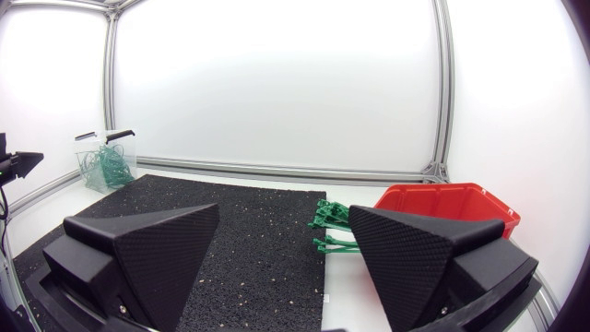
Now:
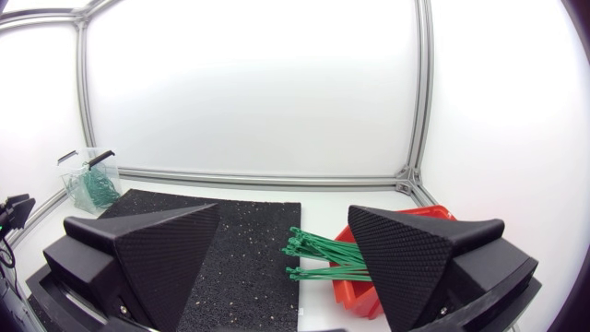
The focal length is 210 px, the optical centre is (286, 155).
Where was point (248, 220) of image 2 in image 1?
[269, 205]
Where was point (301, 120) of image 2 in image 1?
[328, 111]
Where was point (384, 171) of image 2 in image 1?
[410, 167]
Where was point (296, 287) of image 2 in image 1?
[321, 269]
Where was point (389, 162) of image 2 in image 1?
[414, 158]
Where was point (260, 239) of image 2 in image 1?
[282, 221]
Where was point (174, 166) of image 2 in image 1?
[194, 155]
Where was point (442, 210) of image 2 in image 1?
[477, 188]
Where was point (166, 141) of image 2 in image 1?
[188, 129]
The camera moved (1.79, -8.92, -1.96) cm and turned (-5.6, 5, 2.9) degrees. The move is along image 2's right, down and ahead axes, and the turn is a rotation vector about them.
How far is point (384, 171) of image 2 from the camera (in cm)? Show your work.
Same point in image 1: (410, 167)
Lens distortion: too large to triangulate
Depth by eye ≈ 64.6 cm
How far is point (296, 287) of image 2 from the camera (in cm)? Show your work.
Same point in image 1: (321, 269)
Lens distortion: too large to triangulate
Depth by eye ≈ 31.2 cm
